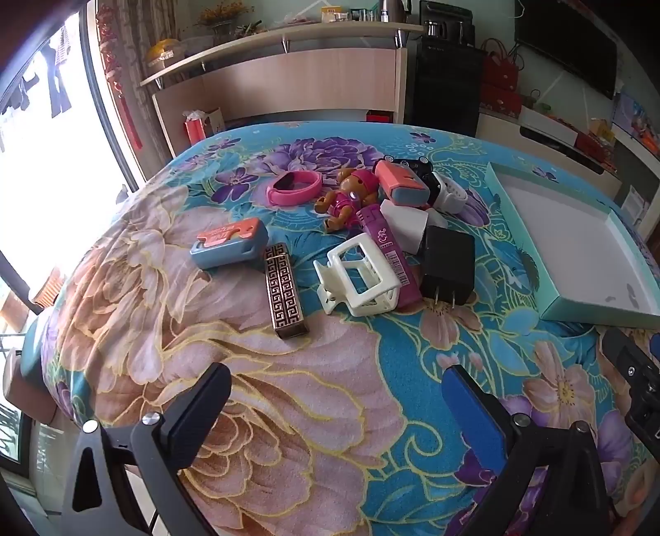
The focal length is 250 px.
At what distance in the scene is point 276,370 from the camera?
0.150 metres

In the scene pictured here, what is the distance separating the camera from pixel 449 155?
12.57 inches

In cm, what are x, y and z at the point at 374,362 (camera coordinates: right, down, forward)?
(2.4, 4.4, 15.1)

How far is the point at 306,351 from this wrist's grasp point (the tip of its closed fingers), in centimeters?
3.3

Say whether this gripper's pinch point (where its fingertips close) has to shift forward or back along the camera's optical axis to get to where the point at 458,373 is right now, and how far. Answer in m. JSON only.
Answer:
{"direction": "back", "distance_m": 0.035}

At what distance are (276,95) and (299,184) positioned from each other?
1.389 metres

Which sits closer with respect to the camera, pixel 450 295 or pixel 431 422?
pixel 431 422

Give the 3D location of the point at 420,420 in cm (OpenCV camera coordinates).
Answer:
(4.9, 7.5, 12.7)

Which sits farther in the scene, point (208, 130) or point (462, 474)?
point (208, 130)

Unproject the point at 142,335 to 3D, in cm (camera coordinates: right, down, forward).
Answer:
(-16.4, 3.8, 16.9)

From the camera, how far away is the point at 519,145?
0.953 meters

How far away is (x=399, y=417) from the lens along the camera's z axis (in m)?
0.129

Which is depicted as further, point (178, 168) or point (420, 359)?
point (178, 168)

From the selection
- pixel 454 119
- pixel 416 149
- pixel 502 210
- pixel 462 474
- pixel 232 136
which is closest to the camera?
pixel 462 474

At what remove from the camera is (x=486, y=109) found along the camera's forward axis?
37.04 inches

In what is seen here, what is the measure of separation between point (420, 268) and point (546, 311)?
115mm

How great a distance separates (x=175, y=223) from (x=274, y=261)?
0.161 metres

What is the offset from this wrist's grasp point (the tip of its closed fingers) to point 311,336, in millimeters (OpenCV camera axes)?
(-15, -5, 33)

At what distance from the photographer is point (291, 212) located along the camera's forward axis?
244mm

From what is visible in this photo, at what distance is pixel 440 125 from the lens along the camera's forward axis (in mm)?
1017

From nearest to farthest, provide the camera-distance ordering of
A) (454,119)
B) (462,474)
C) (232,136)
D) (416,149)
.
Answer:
1. (462,474)
2. (416,149)
3. (232,136)
4. (454,119)

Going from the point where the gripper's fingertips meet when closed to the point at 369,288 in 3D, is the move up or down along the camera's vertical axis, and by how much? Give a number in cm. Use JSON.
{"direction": "up", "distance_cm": 3.6}

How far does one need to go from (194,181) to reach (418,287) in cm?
31.9

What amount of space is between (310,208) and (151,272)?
179mm

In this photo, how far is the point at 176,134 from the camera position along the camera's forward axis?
3.307 feet

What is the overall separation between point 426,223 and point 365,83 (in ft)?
4.503

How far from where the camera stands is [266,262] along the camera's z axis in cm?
19.2
